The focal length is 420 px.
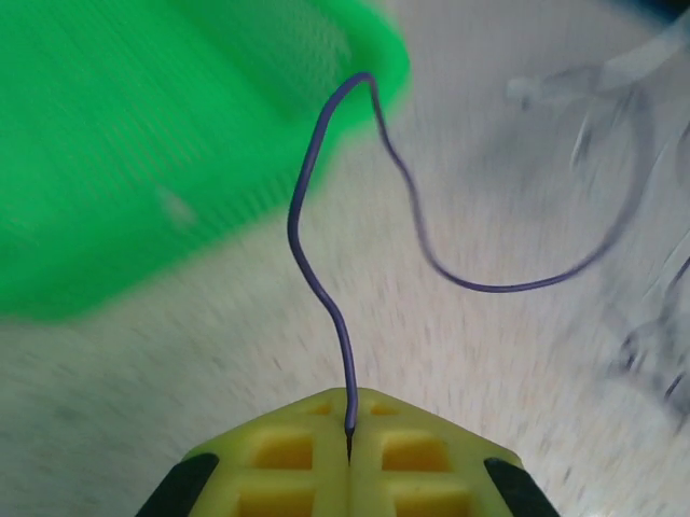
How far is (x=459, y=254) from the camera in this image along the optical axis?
0.267m

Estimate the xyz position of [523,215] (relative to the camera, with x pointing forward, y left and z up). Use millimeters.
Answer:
(290, -124, 29)

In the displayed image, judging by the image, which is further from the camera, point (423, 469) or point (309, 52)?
point (309, 52)

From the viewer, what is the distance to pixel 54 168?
0.259 metres

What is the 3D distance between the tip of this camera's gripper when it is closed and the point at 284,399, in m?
0.126

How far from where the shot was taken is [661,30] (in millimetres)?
451

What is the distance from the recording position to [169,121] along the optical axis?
0.291 m

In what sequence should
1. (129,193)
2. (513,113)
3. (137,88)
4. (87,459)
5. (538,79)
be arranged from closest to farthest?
(87,459) → (129,193) → (137,88) → (513,113) → (538,79)

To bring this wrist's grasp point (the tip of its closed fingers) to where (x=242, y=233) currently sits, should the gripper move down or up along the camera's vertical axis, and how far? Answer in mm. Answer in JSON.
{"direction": "up", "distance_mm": 49}

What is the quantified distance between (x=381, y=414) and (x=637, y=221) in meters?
0.306

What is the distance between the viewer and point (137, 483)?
0.600ft

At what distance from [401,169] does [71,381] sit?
0.765 feet

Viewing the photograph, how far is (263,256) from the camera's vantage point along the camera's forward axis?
0.816 ft

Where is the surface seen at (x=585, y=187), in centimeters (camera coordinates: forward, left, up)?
(31.2, -18.1, 5.3)

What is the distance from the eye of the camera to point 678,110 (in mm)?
378

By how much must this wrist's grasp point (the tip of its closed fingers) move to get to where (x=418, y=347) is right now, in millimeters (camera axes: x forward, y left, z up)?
(139, -40, -15)

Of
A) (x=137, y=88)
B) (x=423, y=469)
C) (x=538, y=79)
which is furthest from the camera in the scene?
(x=538, y=79)

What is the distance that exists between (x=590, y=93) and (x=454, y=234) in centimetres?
22.5

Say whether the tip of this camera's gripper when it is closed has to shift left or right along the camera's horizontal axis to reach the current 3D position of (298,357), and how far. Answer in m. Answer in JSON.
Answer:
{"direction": "left", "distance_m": 0.026}

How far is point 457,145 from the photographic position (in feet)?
1.045

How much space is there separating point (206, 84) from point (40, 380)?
22.6 centimetres

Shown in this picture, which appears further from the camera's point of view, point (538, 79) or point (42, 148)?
point (538, 79)

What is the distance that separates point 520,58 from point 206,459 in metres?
0.435

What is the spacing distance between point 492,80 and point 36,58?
1.189 feet

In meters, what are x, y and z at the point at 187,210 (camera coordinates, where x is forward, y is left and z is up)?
(0.164, 0.062, 0.019)

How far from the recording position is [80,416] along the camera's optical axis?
194mm

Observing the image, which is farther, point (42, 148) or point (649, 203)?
point (649, 203)
